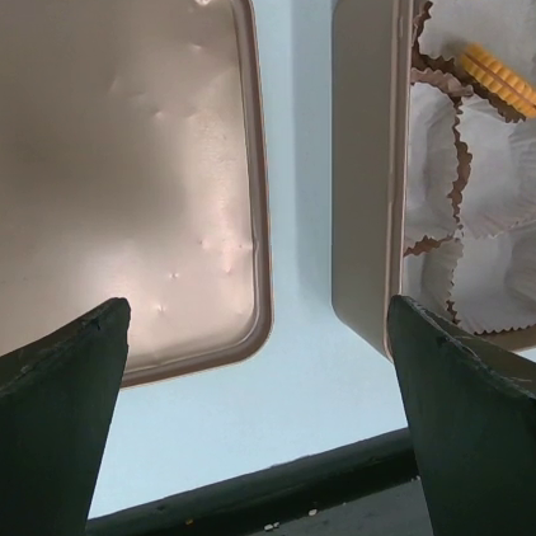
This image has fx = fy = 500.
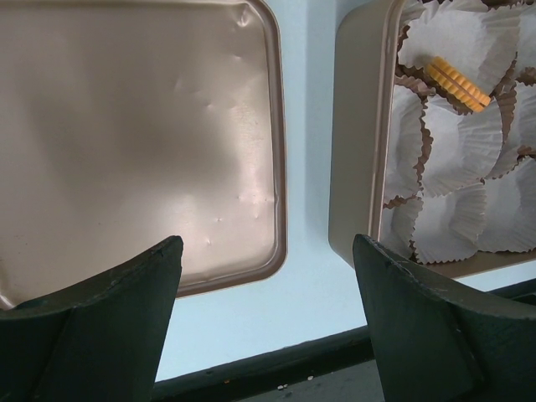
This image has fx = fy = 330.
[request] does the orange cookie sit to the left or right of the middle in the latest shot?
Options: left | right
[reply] right
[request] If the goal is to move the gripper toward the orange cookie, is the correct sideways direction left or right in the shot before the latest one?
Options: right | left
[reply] right
